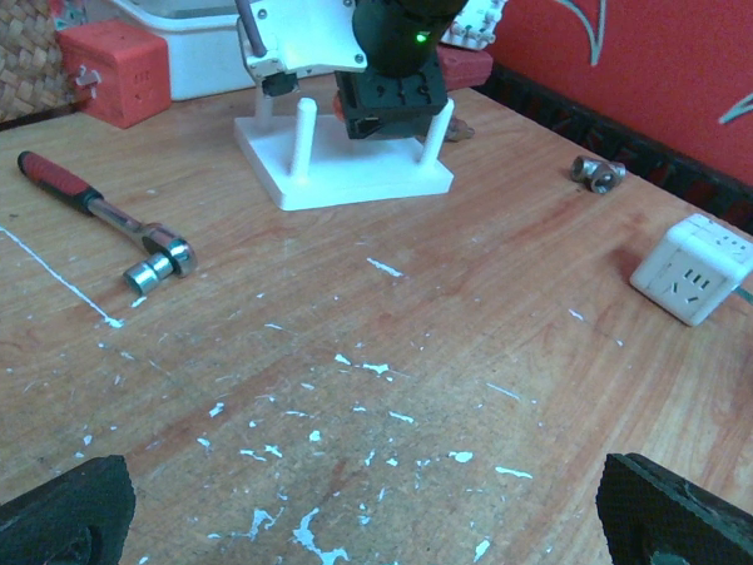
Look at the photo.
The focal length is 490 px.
Going 70 cm along the direction the fingers point: short of the orange block at (117, 62) still? Answer yes or no. -> no
Going 10 cm along the direction the fingers point: short of the wicker basket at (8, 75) still? Answer yes or no. -> yes
Lateral offset direction of the orange block at (117, 62) relative to the TCP: left or right? -> left
Looking at the image, how far left or right of the fingertips is the wicker basket (centimeters)? Digits only. Count right as positive. -> -24.8
Gripper-frame vertical error to the orange block at (117, 62) (centimeters)? Digits only. Count up as positive. -> 8.1
